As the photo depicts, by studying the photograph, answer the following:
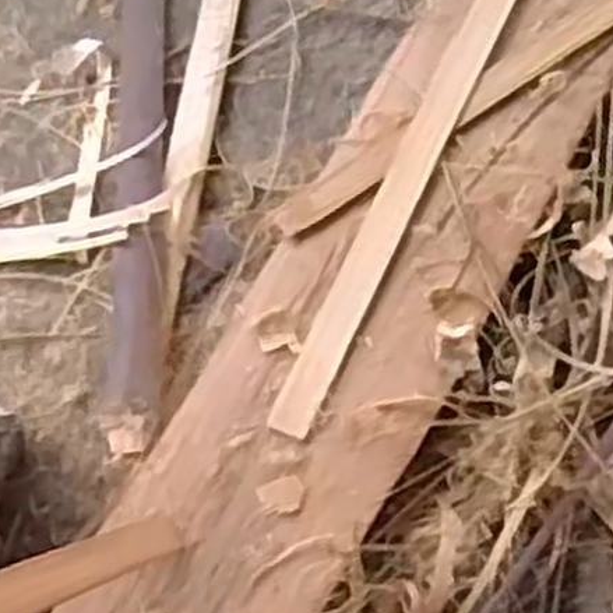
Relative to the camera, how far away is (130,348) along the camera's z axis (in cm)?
66.7

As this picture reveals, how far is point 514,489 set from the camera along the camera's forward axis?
60.0 cm

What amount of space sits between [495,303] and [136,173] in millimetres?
243

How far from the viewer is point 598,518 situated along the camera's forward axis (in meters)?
0.600

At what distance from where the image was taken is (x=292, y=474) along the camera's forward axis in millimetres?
603

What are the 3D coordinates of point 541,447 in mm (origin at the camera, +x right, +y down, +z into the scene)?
(128, 77, 597)

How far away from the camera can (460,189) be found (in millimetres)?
646

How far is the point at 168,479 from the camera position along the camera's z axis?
0.611 m

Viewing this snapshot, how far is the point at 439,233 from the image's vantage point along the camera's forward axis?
63.8 centimetres

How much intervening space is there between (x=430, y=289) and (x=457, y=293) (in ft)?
0.050

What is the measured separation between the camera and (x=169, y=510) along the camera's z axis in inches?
23.92

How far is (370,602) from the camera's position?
59.6cm

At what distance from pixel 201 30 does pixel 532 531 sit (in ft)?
1.279

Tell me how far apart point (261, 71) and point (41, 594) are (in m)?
0.400

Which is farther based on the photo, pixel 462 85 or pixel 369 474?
pixel 462 85

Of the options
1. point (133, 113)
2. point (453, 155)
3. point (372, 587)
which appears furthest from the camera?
point (133, 113)

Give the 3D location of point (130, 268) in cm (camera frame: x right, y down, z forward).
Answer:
(-10.6, -2.2, 68.3)

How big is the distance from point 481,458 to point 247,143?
0.856 feet

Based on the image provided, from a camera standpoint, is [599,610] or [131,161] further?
[131,161]

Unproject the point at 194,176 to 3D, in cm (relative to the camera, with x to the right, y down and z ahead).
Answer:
(-6.9, -8.0, 70.5)

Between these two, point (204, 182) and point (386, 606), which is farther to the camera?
point (204, 182)

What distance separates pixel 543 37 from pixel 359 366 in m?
0.230

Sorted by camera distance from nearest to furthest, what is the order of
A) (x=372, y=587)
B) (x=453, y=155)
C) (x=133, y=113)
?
(x=372, y=587) → (x=453, y=155) → (x=133, y=113)
